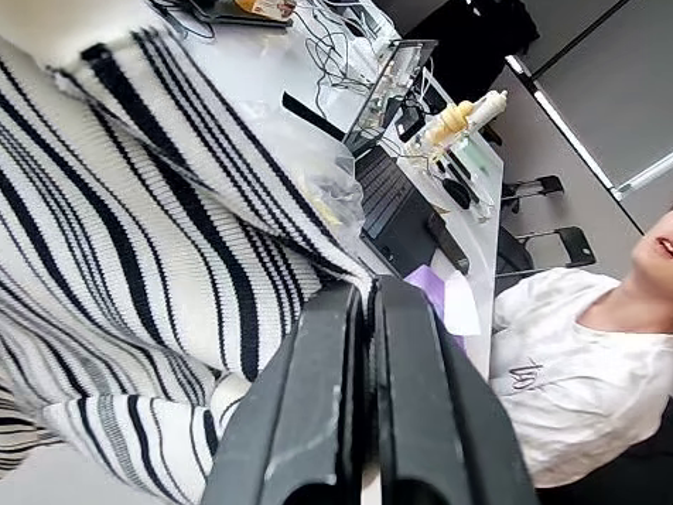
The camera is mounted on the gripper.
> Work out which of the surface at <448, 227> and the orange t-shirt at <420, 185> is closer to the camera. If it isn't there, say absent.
absent
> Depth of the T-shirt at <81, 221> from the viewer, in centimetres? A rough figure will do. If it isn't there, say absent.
12 cm
